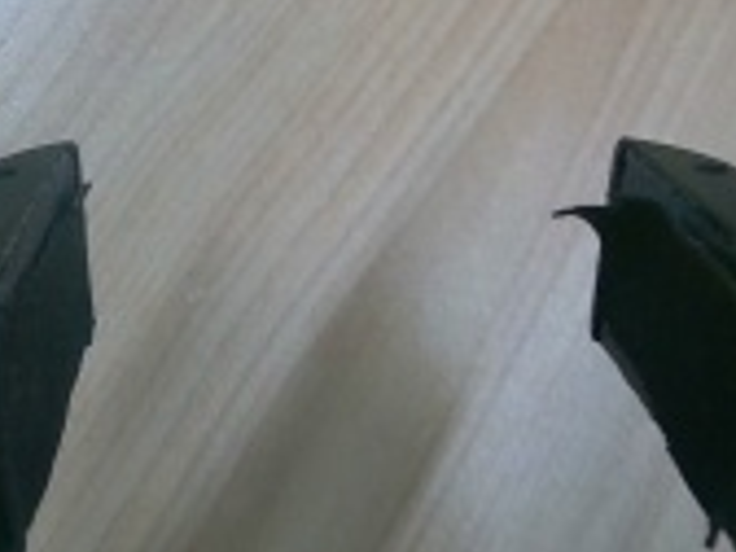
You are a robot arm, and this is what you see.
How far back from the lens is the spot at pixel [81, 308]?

Roughly 3.8 inches.

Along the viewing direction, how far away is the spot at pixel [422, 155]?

Roughly 5.4 inches.

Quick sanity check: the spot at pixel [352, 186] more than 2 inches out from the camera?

Yep.

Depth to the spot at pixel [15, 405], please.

Roughly 2.9 inches.

